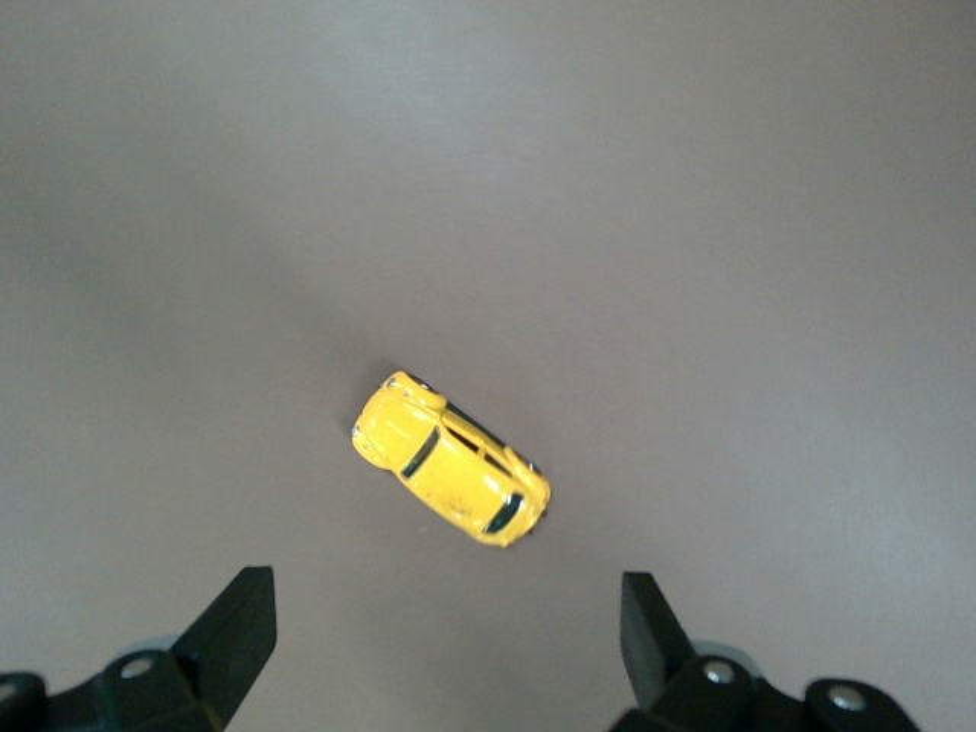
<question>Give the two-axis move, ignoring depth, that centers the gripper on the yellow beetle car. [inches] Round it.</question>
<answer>left: 1 and up: 1</answer>
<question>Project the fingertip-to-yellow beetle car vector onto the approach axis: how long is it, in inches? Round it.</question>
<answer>5</answer>
